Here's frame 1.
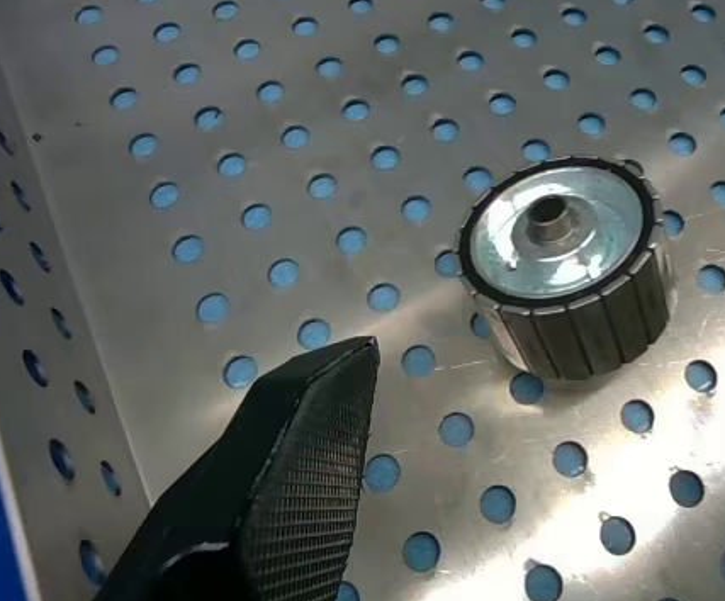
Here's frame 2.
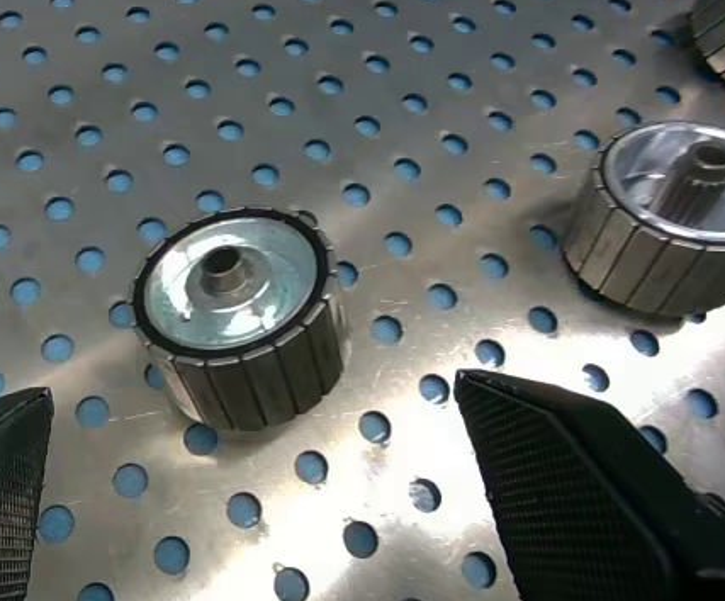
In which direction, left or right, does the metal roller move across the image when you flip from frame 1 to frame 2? Left.
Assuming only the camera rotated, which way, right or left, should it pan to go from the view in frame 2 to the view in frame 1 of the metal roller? Left.
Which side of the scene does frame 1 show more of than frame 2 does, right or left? Left.
